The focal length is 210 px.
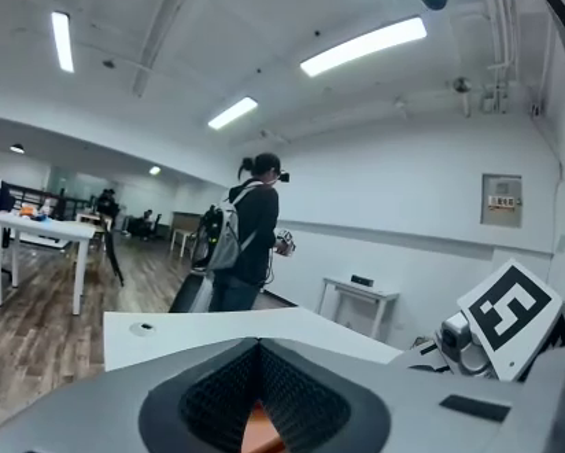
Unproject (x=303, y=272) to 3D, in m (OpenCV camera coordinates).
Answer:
(0.354, 0.747, 3.344)

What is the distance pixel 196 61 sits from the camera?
2478mm

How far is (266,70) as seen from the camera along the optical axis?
8.491ft

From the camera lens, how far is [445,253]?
208.5cm

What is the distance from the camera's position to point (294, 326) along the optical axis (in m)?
0.690

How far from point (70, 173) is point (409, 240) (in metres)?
6.853

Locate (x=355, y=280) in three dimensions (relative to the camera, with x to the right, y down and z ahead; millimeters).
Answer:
(887, 640, 2408)

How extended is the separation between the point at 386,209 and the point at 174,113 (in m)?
4.379

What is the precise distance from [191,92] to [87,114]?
2.015 metres

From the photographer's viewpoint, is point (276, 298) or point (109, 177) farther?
point (109, 177)

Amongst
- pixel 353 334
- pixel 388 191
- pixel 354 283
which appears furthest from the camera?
pixel 388 191

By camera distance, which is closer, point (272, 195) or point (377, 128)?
point (272, 195)

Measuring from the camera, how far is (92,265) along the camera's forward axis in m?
2.413

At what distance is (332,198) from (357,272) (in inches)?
45.51

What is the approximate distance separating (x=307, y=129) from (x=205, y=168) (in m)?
2.411

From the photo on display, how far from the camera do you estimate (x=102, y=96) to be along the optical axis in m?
2.694

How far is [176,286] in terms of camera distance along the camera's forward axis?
286.5 cm

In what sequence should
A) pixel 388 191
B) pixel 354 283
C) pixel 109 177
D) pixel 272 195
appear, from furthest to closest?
pixel 109 177 → pixel 388 191 → pixel 354 283 → pixel 272 195

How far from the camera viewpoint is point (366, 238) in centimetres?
275.6

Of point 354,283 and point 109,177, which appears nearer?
point 354,283

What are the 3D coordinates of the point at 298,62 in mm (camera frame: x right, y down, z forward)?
(256, -2142, 2354)

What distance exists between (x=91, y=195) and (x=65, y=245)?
1938mm

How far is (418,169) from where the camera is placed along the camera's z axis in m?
2.375
